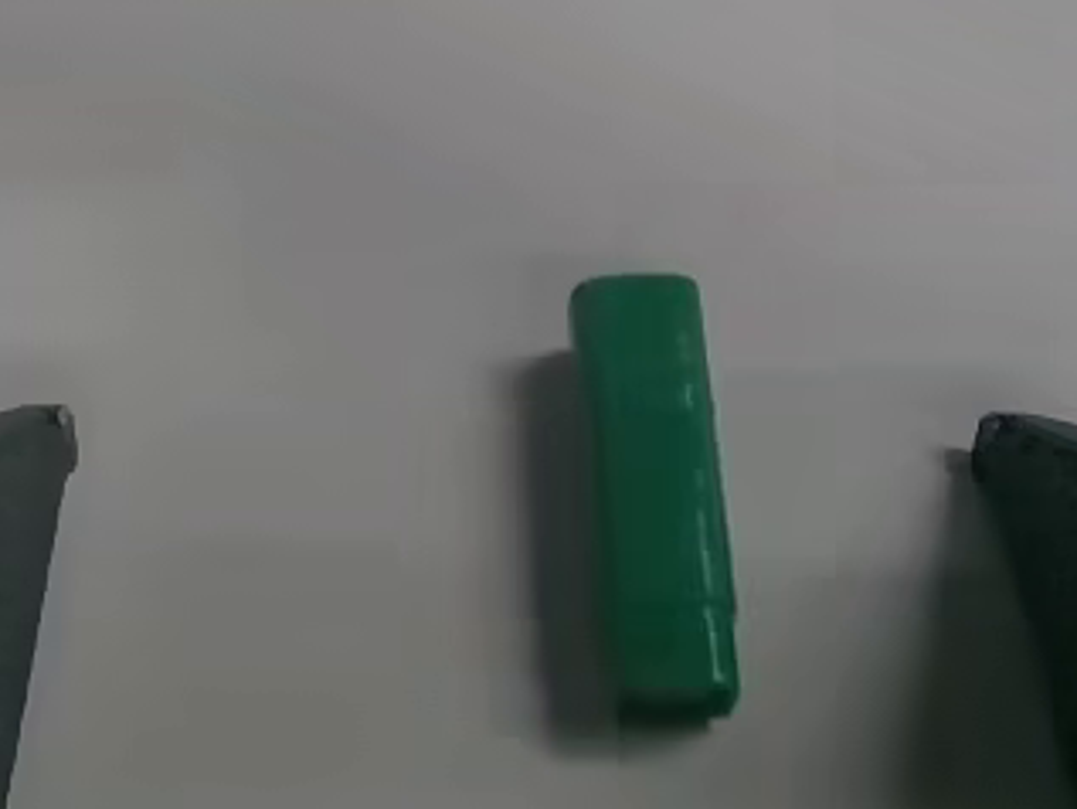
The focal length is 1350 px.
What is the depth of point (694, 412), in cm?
9.4
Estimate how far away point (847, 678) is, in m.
0.094
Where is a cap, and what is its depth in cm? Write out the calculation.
Location: (650, 497)
Edges: (635, 277), (679, 727)
Size in the image = √((679 − 635)² + (727 − 277)²) = 452 px
Actual size ≈ 3.2 cm
Distance = focal length × actual size ÷ size in the image = 1350 × 3.2 ÷ 452 = 9.6 cm
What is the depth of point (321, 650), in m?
0.097
